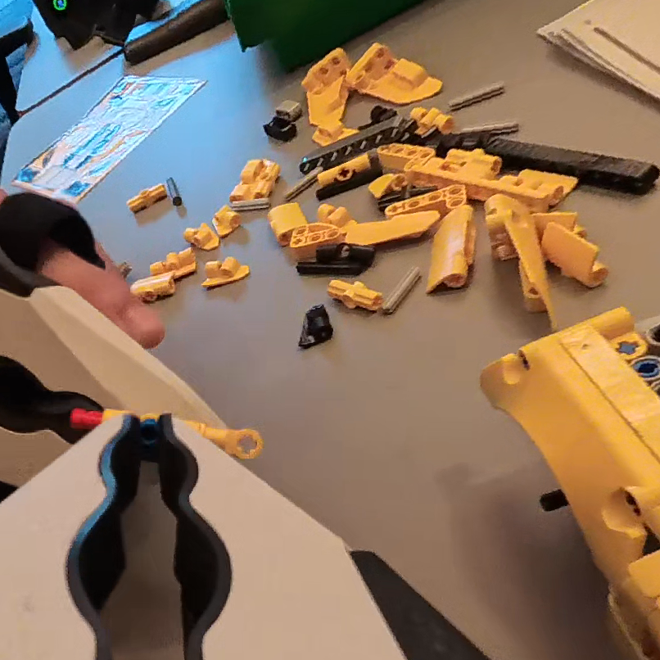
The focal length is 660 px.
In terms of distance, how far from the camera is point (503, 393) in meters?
0.192

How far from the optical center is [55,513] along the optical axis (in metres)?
0.092

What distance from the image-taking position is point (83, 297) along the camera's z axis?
0.193m

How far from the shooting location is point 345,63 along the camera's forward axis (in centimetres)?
43.6
